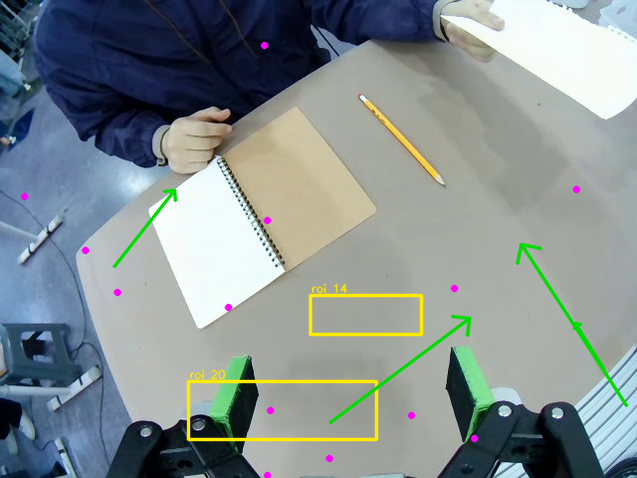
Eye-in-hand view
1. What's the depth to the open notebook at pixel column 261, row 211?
About 0.474 m
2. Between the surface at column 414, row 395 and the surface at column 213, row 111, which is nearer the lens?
The surface at column 414, row 395
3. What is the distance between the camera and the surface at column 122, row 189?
About 1.628 m
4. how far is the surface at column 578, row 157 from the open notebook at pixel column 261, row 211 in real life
About 0.449 m
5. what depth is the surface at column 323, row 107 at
About 0.498 m
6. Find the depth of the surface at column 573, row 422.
About 0.074 m
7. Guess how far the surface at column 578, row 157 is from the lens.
About 0.396 m
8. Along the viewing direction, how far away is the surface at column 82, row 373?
About 1.421 m
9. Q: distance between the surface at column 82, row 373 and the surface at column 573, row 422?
About 1.916 m
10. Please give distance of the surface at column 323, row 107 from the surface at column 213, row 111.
About 0.159 m
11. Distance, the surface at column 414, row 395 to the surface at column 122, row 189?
About 1.723 m
